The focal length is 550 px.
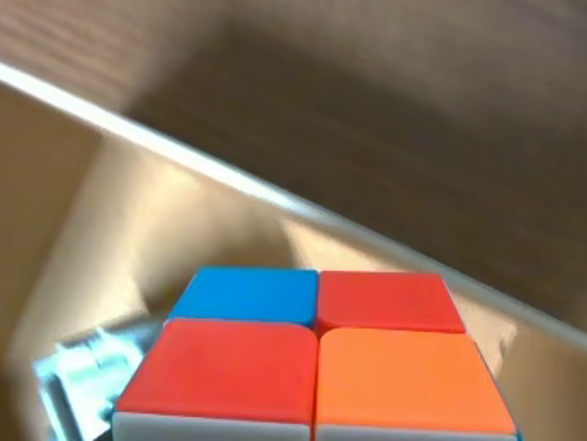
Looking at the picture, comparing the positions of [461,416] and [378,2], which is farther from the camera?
[378,2]

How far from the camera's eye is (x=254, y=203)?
0.22m

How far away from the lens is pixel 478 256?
216mm

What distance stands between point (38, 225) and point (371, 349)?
16.2cm

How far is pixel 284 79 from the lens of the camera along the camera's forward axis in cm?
22.3

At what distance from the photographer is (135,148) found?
0.734ft

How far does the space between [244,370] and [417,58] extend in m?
0.18

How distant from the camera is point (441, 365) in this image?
0.08 metres

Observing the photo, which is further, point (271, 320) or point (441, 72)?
point (441, 72)

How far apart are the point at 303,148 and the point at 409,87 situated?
4.8 centimetres

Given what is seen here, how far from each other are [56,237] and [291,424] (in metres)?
0.18

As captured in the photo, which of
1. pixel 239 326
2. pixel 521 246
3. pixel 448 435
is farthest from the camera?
pixel 521 246

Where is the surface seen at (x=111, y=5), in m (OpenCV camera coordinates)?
(-0.073, -0.086, 0.229)

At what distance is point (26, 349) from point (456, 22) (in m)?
0.22

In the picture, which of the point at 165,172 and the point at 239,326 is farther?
the point at 165,172

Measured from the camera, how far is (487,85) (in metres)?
0.22

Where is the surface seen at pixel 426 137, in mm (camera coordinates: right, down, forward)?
(53, -33, 219)

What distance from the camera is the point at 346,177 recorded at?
22.0cm

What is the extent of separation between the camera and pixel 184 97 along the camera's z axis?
0.23 meters

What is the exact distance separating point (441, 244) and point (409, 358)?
14.6 centimetres

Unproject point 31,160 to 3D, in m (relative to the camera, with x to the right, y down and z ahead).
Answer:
(-0.083, -0.019, 0.179)

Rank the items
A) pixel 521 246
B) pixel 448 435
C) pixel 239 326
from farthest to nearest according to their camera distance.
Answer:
pixel 521 246
pixel 239 326
pixel 448 435

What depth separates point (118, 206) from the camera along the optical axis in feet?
0.73
